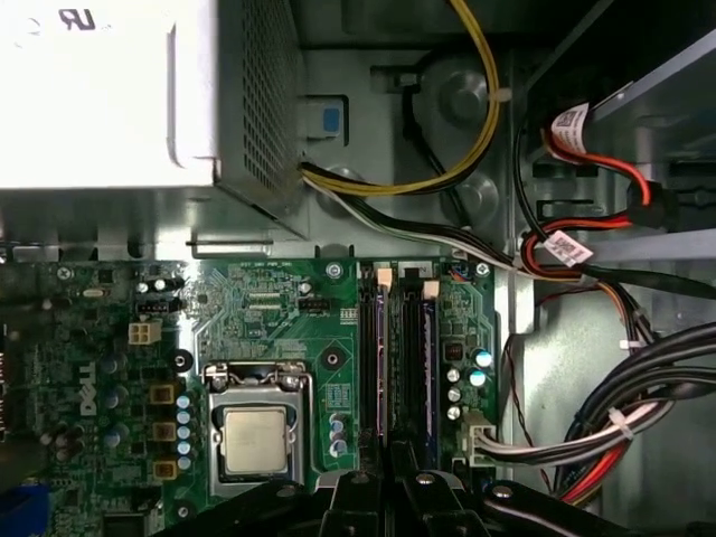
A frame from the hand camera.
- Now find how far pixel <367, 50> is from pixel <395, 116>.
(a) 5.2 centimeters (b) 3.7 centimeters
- (b)
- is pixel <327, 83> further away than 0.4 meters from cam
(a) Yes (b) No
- (b)
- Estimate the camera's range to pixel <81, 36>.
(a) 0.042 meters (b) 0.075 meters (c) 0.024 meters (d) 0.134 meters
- (b)
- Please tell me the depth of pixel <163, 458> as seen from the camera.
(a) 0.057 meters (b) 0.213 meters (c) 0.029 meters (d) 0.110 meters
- (b)
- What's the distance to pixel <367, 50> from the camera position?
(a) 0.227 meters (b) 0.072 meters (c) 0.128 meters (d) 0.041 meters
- (a)
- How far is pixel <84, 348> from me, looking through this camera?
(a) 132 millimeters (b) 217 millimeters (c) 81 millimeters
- (b)
